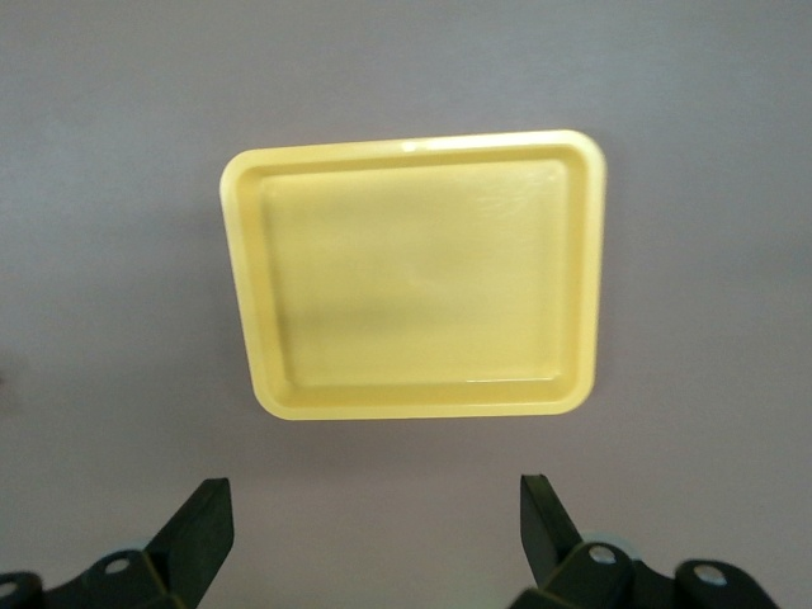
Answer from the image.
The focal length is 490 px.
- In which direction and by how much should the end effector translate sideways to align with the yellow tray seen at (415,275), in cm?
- 2.0 centimeters right
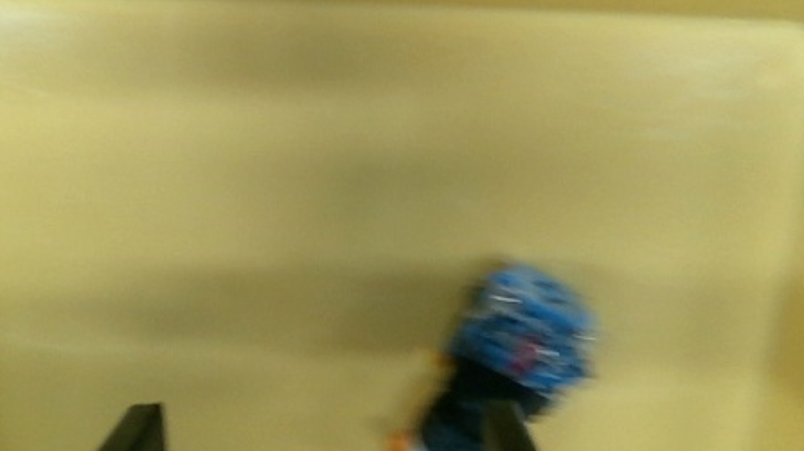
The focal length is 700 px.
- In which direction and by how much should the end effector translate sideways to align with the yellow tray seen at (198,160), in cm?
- 4.4 centimeters left
